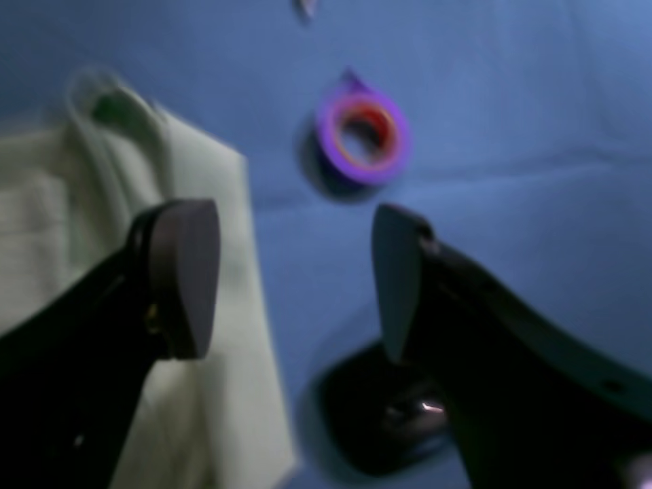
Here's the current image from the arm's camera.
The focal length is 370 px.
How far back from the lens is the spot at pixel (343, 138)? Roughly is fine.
Approximately 8 in.
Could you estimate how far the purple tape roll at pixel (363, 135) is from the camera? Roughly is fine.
It's about 8 in away.
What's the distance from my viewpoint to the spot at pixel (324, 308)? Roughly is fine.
The spot at pixel (324, 308) sits about 8 in away.
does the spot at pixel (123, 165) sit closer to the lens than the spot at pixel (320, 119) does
Yes.
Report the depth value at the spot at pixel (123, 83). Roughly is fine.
About 7 in.
